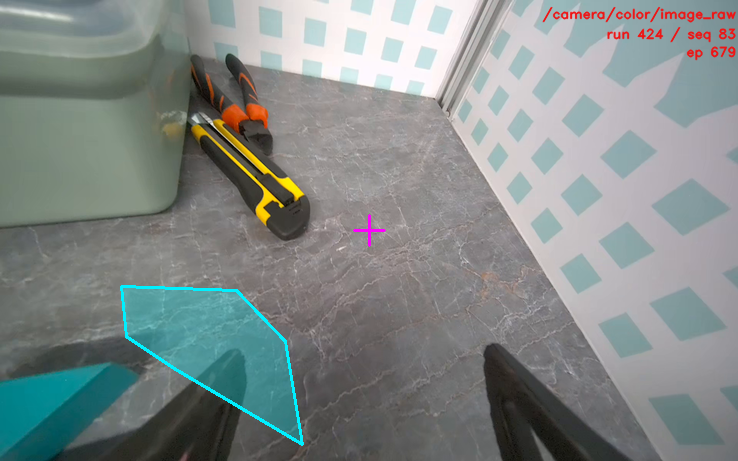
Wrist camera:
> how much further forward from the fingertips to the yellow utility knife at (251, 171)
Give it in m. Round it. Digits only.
0.14
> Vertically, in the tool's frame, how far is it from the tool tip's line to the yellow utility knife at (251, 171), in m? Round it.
up 0.03
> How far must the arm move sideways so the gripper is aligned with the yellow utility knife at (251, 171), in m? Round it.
left 0.09
